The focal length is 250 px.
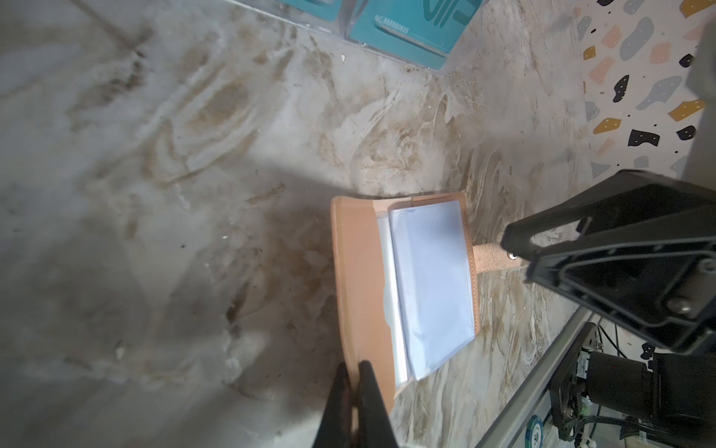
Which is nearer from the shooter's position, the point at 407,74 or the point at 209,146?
the point at 209,146

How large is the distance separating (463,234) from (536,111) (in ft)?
0.800

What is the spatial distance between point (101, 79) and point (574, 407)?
1.595 ft

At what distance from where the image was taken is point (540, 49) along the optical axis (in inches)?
13.35

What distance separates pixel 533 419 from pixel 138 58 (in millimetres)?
398

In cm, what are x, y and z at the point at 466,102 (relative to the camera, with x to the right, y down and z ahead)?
(9.7, -10.6, 21.5)

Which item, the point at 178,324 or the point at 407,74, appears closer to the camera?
the point at 178,324

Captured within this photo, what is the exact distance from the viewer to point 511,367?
0.803ft

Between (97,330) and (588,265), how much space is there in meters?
0.209

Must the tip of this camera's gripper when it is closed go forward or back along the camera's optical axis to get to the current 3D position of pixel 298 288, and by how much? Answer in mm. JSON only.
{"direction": "forward", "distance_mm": 21}

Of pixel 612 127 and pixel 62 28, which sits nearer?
pixel 62 28

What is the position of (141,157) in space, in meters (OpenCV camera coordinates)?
(-0.072, -0.025, 0.085)

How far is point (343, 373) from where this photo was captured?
86 millimetres

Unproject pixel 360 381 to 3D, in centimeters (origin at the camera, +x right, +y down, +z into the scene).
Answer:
(0.2, 4.5, 8.3)

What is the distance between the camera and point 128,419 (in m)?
0.080

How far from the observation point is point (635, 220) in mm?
143

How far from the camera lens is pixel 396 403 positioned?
0.149m

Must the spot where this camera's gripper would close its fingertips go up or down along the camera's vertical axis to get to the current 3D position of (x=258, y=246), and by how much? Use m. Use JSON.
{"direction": "up", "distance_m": 0.046}

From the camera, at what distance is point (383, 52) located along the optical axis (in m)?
0.157

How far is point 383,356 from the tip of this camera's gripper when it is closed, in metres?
0.034

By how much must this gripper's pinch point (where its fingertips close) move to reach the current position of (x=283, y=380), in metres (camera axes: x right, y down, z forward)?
(-0.029, 0.008, 0.015)

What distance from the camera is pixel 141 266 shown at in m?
0.084

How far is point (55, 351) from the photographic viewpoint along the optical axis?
72 mm

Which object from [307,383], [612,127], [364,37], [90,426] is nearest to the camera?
[90,426]

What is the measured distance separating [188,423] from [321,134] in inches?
4.90

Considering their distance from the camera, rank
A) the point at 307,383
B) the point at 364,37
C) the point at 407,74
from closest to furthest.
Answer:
1. the point at 307,383
2. the point at 364,37
3. the point at 407,74

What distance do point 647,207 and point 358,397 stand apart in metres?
0.183
